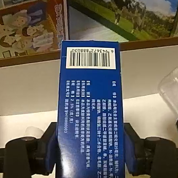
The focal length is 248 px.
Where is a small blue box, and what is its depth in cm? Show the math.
Pixel: (90, 109)
Endpoints: (57, 117), (123, 117)
Apparent span = 123 - 57 = 66 px
Actual span: about 3.7 cm
Distance = focal length * actual span / apparent span = 248 * 3.7 / 66 = 13.9 cm
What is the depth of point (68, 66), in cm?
15.0
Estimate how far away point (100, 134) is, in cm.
13.2
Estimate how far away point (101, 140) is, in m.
0.131
